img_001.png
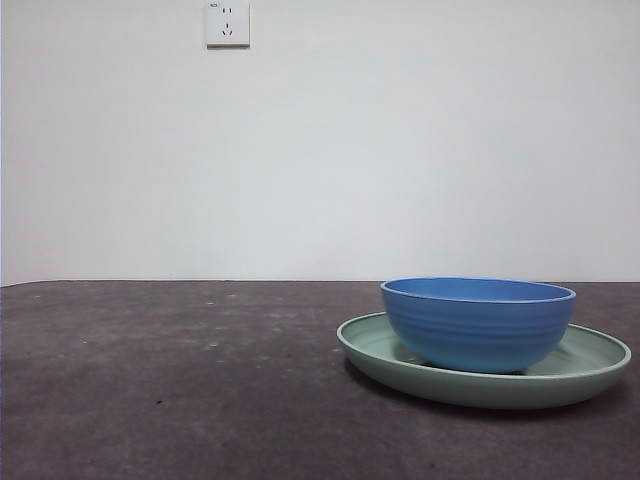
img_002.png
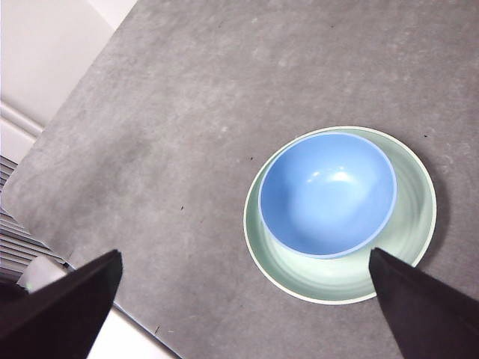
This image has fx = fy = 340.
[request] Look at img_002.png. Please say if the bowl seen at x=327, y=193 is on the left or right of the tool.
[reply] right
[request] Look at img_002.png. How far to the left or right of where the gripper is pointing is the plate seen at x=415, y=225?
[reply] right by 6.5 in
